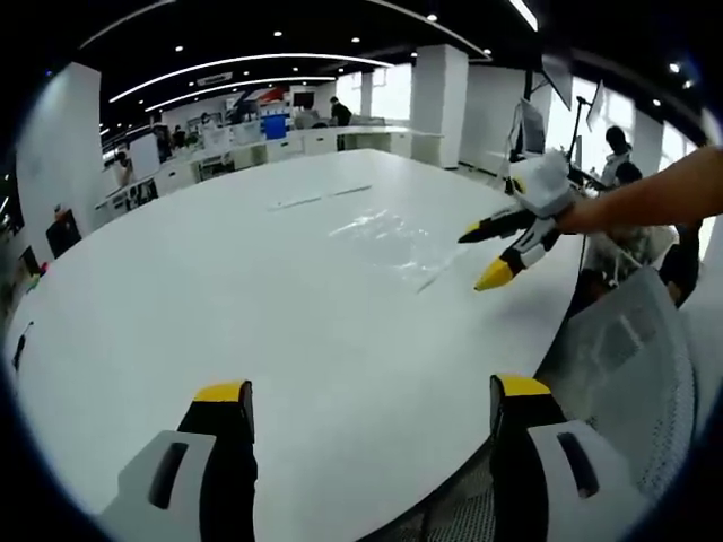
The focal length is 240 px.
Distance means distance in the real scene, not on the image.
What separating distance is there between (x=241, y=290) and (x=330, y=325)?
5.73 inches

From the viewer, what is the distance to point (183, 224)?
482 millimetres

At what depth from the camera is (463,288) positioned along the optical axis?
0.325 m

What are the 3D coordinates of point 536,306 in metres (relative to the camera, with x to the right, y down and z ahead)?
(0.255, 0.052, 0.295)

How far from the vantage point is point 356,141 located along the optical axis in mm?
3198

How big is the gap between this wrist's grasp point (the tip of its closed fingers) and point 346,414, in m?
0.098

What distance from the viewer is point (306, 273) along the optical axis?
341mm

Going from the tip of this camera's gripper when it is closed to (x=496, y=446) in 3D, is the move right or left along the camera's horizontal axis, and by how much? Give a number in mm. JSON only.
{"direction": "right", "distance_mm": 47}

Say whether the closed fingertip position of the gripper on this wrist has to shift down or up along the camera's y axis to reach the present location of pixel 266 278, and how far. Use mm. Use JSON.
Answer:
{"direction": "up", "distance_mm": 41}

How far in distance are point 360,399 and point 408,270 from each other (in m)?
0.208

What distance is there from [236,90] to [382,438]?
7302 millimetres

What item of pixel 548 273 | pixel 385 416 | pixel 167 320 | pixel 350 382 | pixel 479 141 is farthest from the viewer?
pixel 479 141

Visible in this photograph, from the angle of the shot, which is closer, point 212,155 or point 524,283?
point 524,283

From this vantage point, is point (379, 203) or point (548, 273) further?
point (379, 203)

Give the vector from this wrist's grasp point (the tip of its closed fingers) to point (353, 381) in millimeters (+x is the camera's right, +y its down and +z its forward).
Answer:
(-12, 54, 89)

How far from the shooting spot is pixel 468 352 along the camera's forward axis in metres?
0.239

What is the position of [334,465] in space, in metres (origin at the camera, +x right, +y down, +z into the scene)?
(-0.027, 0.157, 0.145)

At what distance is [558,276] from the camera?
0.358 metres

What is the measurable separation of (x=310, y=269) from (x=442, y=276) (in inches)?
7.75

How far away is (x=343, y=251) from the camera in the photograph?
390mm

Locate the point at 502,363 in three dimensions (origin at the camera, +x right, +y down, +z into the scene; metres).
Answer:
(0.151, 0.102, 0.225)

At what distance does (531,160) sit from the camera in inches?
8.96

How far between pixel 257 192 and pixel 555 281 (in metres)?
0.784

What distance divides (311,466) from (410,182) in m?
0.760

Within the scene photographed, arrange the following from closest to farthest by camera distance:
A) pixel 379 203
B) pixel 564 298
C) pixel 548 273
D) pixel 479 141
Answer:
pixel 564 298 < pixel 548 273 < pixel 379 203 < pixel 479 141

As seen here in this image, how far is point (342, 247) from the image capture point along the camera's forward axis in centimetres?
39.7

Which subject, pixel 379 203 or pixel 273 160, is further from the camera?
pixel 273 160
